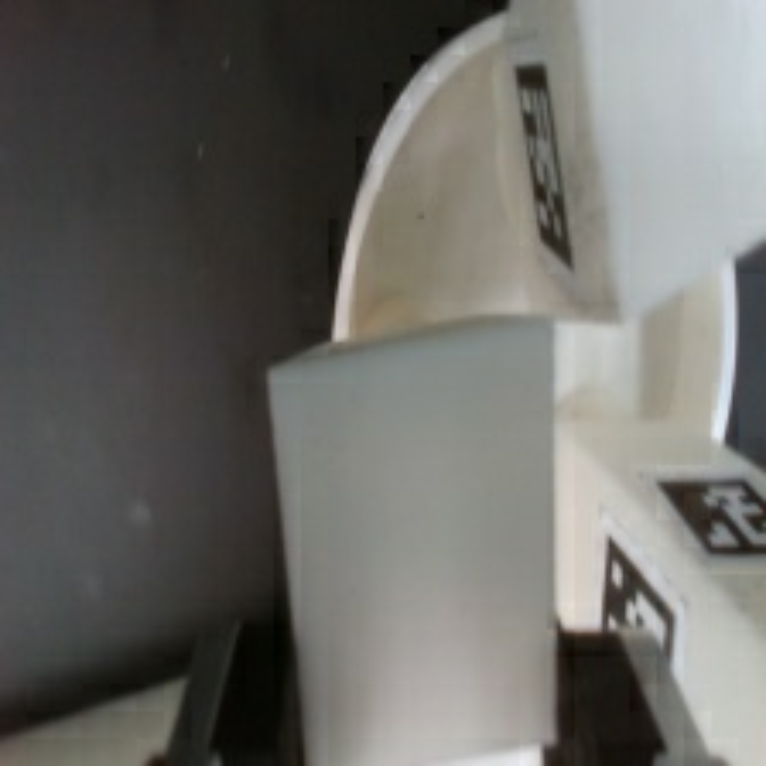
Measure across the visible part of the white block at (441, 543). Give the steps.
Actual size ≈ 4.0 cm
Opposite edges: (287, 559), (552, 532)
Size in the image = √((552 - 287)² + (559 - 532)²) = 266 px
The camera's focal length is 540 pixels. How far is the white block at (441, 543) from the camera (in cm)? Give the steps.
Depth = focal length × actual size / size in the image = 540 × 4.0 / 266 = 8.1 cm
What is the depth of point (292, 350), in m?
0.17
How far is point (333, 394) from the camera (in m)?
0.08
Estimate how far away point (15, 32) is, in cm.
15.2
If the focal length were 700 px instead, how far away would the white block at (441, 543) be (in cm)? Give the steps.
Depth = focal length × actual size / size in the image = 700 × 4.0 / 266 = 10.5 cm
